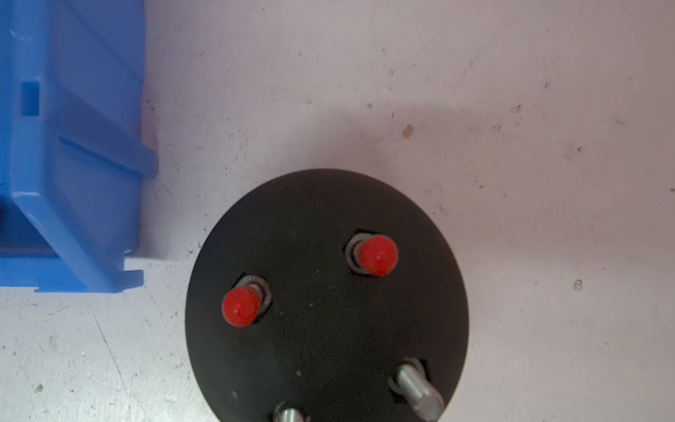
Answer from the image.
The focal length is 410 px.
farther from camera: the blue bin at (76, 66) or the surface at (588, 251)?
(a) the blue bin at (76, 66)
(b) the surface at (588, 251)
(b)
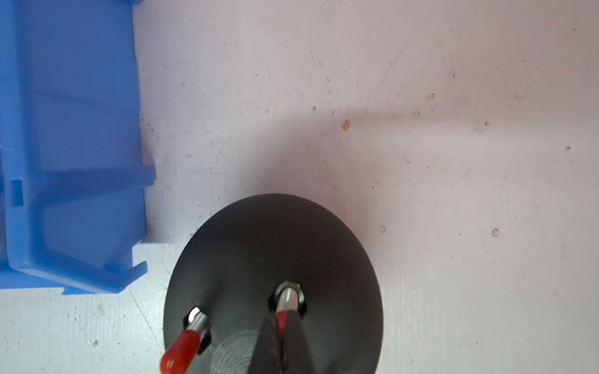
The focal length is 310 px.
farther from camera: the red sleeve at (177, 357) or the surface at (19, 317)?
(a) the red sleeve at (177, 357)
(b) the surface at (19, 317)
(b)
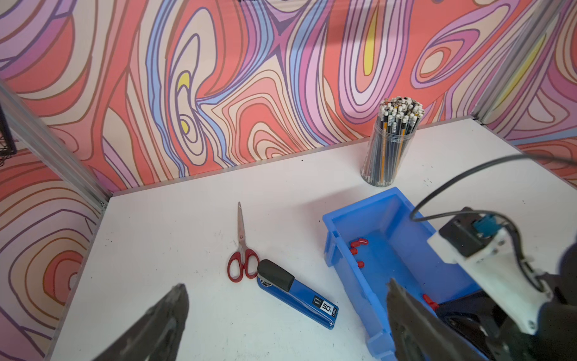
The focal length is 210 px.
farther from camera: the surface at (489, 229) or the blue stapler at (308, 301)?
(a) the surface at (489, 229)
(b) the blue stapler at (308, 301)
(b)
